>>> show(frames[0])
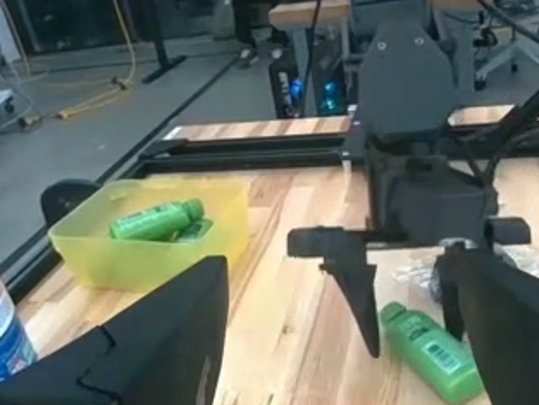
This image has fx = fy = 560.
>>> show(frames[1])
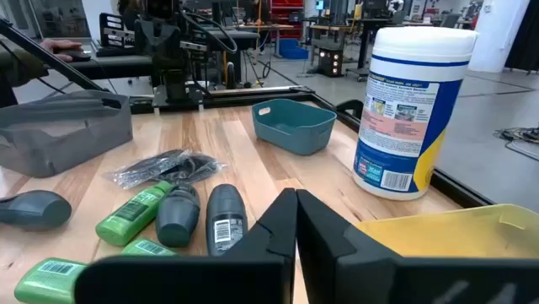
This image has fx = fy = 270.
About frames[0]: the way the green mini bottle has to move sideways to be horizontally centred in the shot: left.
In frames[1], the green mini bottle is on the left.
